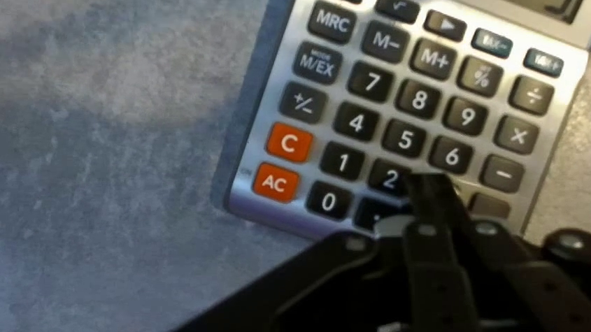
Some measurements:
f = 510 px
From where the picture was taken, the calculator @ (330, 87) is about 0.171 meters away.
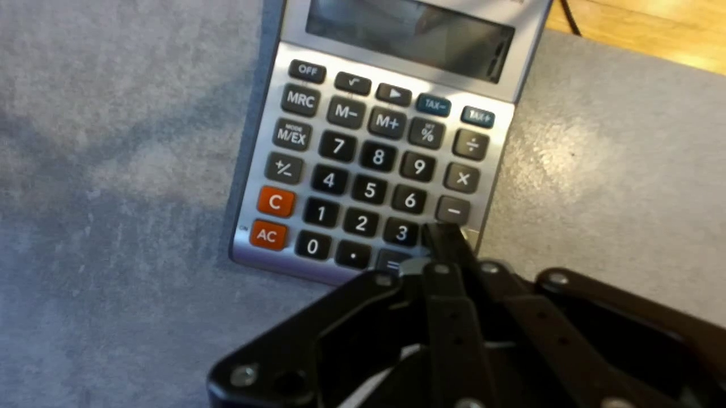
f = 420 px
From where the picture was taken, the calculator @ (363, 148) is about 0.171 meters away.
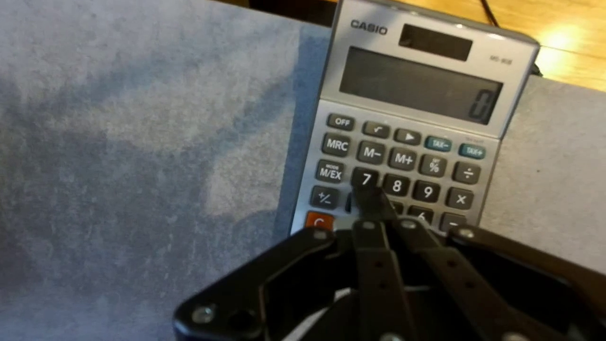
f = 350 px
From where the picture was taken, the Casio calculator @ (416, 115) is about 0.184 meters away.
